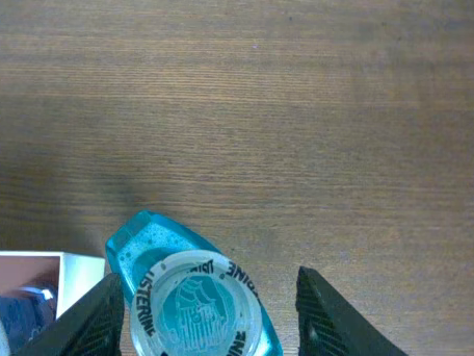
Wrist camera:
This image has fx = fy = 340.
teleop check: sideways distance from claw to the blue bottle? (Unit: meters) Answer in JSON. Positive means right. Answer: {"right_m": -0.009}
What's the camera's distance to the blue bottle? (Unit: meters) Answer in JSON. Answer: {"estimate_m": 0.090}
